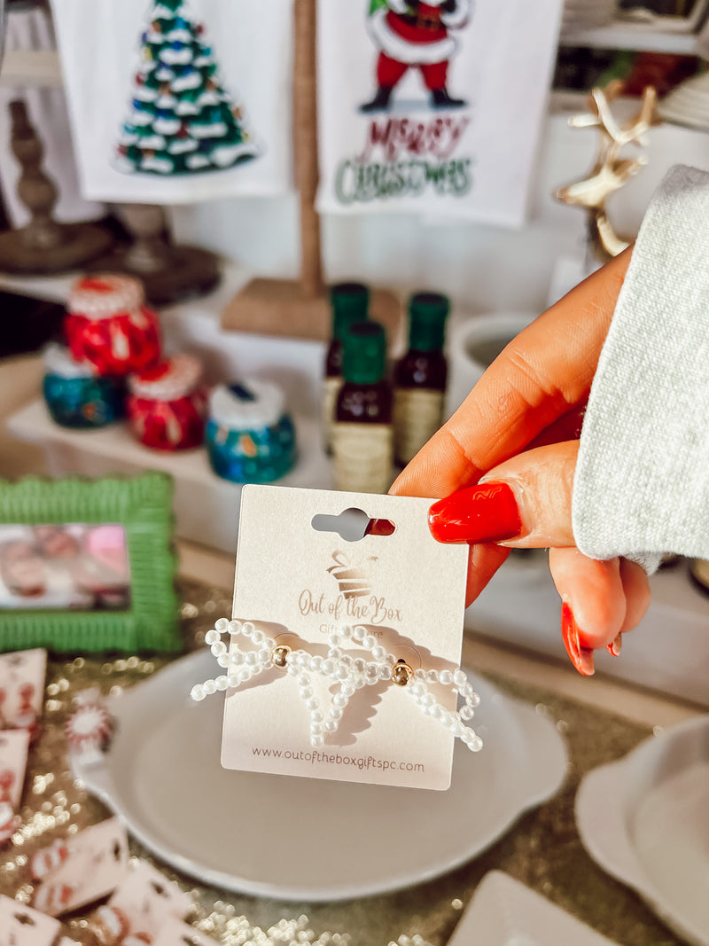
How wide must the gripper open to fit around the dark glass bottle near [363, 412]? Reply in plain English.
About 4.3 centimeters across.
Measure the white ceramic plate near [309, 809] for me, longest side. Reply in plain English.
32.8 centimeters, roughly.
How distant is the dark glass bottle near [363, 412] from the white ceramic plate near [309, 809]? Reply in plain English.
Just about 29.8 centimeters.
